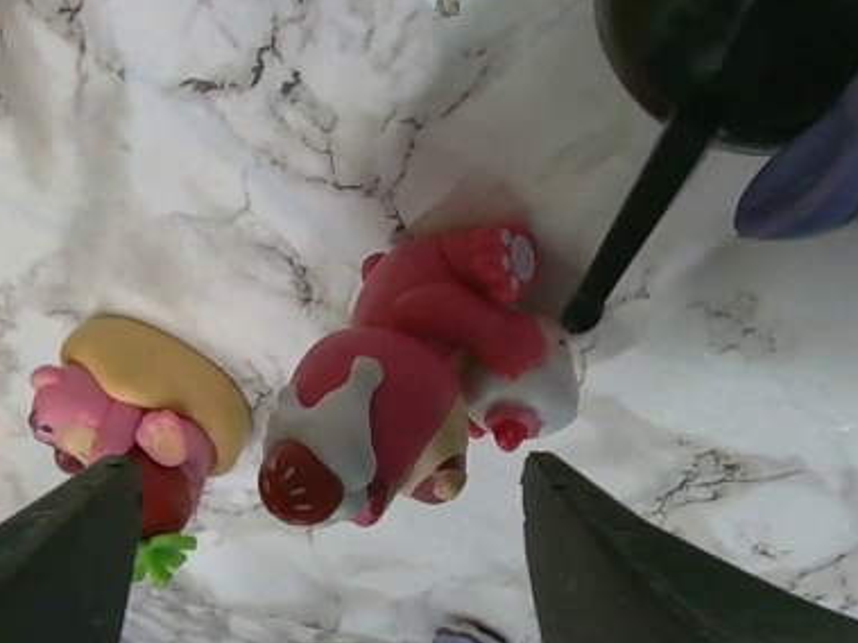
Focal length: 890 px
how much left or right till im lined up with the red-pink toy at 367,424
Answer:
right by 0.6 centimeters
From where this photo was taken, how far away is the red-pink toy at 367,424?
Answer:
about 13.8 centimeters
